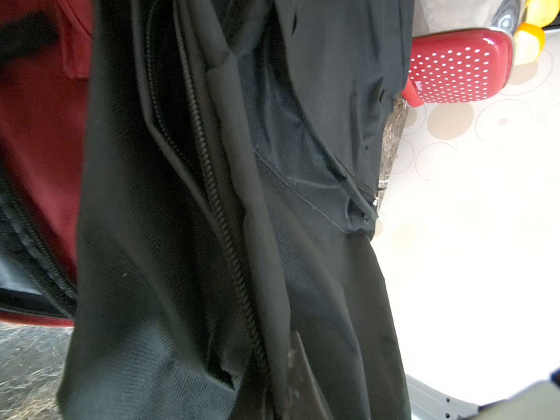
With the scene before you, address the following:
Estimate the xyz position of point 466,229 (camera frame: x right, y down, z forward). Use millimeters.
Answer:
(508, 48, 649)

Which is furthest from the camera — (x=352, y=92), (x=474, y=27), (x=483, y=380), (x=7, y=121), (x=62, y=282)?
(x=483, y=380)

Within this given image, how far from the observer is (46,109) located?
0.333ft

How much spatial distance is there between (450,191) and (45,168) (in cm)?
82.1

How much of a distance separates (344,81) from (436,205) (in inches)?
24.78

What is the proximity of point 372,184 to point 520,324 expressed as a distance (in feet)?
2.04

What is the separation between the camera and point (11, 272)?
0.11 metres

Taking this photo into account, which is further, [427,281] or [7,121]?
[427,281]

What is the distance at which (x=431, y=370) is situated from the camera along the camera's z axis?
0.69 metres

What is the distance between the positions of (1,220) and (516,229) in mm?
858

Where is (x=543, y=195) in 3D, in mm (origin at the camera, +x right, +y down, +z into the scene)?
(618, -32, 560)

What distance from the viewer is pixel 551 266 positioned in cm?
54.9

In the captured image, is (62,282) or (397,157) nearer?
(62,282)

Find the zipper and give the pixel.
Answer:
(218, 203)

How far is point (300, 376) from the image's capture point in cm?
6.9

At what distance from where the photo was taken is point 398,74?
10.55 inches

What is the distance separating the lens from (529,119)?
57.9 centimetres

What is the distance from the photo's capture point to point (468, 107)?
0.65m
